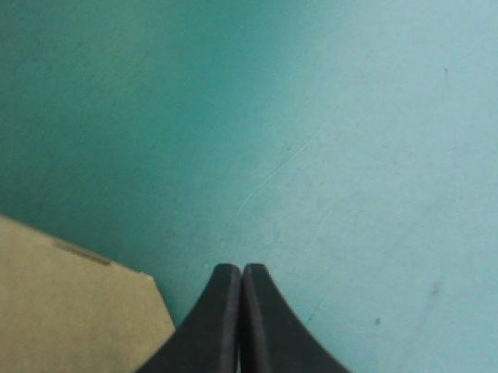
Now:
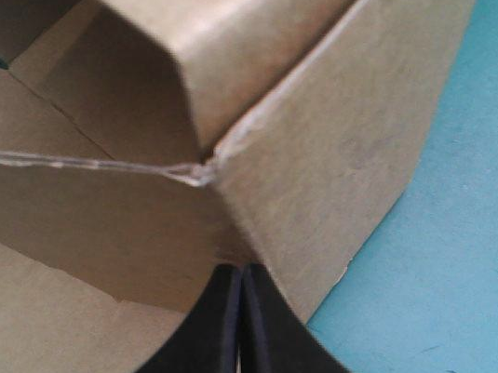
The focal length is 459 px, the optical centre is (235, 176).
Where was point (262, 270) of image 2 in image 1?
on the gripper
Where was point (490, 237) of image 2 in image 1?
hidden
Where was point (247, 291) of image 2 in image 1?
on the gripper
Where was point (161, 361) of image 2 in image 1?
on the gripper
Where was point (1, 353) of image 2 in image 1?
out of view
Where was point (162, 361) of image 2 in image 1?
on the gripper
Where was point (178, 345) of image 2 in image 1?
on the gripper
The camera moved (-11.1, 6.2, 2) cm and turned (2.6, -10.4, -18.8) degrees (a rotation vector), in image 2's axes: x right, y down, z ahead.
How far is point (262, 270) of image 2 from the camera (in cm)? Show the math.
Same point in image 1: it moves with the camera, so can't triangulate
Estimated depth ≈ 11.4 cm
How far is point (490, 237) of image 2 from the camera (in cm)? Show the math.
Same point in image 1: hidden, so can't triangulate
Estimated depth ≈ 24.2 cm
